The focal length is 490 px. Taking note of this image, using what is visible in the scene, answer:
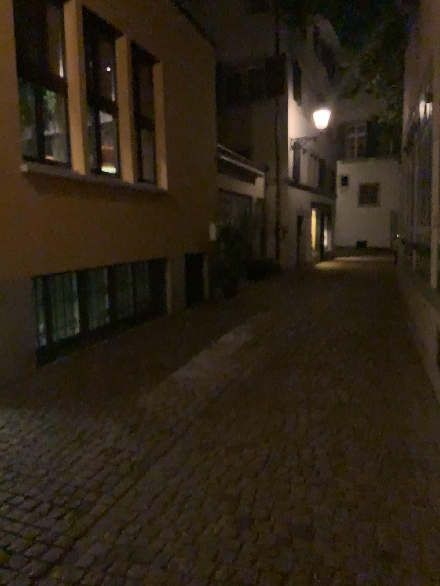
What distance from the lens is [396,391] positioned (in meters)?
4.30

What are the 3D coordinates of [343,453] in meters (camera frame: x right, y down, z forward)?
(0.81, 1.08, 3.20)

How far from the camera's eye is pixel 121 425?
3.76 metres

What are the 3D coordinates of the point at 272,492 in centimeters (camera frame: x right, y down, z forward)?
(30, 116, 279)

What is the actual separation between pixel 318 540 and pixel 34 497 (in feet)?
5.24

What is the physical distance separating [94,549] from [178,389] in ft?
7.35

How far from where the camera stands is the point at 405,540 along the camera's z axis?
2.32m

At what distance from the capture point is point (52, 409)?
4062 millimetres

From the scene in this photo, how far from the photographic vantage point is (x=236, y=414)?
396cm

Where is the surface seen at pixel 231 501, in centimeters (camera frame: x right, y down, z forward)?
(7, 118, 272)

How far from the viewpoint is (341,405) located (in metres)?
4.04

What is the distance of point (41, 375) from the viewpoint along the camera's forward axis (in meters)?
4.88

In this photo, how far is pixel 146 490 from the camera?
2.87 metres

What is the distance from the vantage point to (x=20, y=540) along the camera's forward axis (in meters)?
2.44

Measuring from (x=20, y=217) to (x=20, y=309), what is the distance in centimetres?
91

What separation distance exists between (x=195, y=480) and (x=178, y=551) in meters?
0.63
